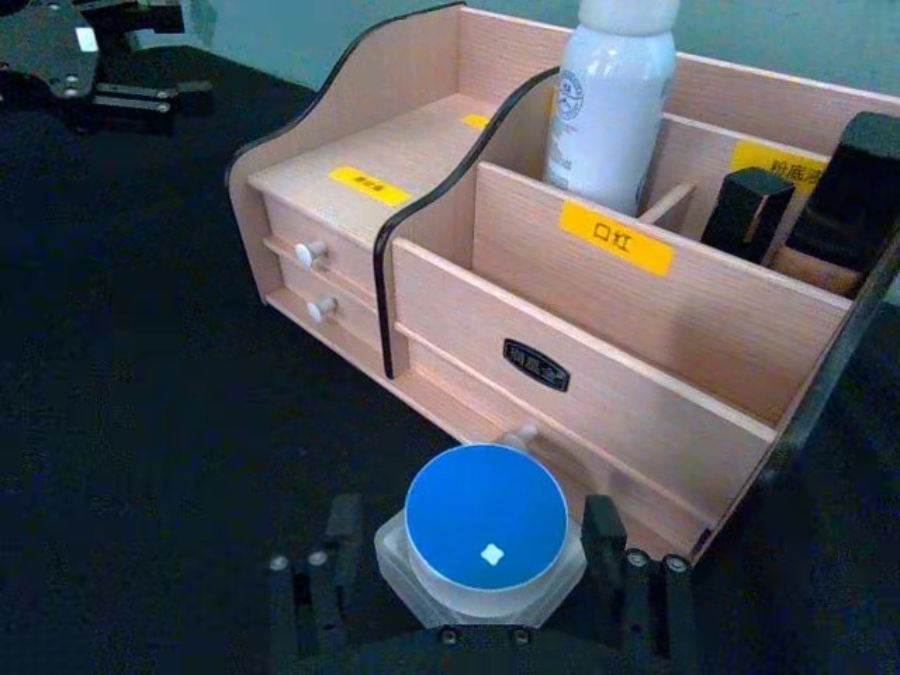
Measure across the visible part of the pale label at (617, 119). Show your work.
Real span ≈ 4.4 cm
Opposite edges: (556, 105), (659, 129)
Span in the image = √((659 − 556)² + (129 − 105)²) = 106 px
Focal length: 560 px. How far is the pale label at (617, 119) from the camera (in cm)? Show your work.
Depth = focal length × real span / span in the image = 560 × 4.4 / 106 = 23.2 cm
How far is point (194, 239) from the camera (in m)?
0.400
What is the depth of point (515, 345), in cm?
21.3
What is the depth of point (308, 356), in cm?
31.3
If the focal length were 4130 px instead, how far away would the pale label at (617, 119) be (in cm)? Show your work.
Depth = focal length × real span / span in the image = 4130 × 4.4 / 106 = 171.4 cm
